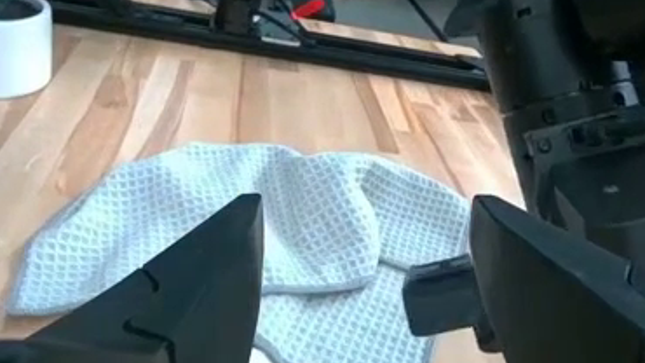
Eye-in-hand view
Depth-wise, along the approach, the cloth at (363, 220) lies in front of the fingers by 27.3 centimeters.
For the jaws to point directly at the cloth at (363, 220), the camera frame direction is down.
